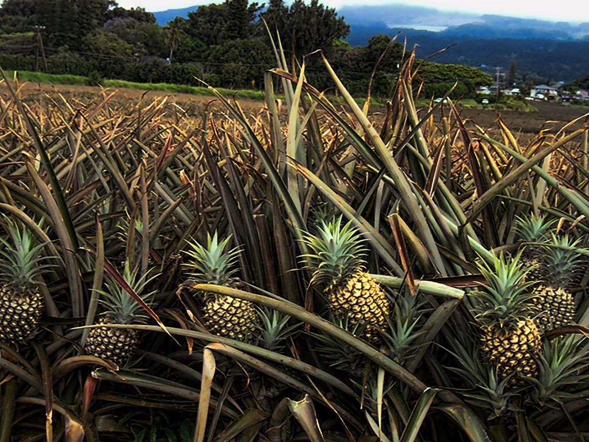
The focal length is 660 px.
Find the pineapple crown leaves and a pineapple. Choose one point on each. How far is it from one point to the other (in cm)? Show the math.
Pineapple crown leaves: at (504, 291), depth ~ 159.4 cm
Pineapple: at (508, 320), depth ~ 159.6 cm
Difference in the image plane ~ 7.1 cm
Depth difference = 159.6 - 159.4 = 0.2 cm
Total distance = sqrt(difference in the image plane**2 + depth difference**2) = sqrt(7.1**2 + 0.2**2) = 7.1 cm
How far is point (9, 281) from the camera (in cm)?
161.5
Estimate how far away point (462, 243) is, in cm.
161.3
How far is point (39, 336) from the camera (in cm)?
162.3
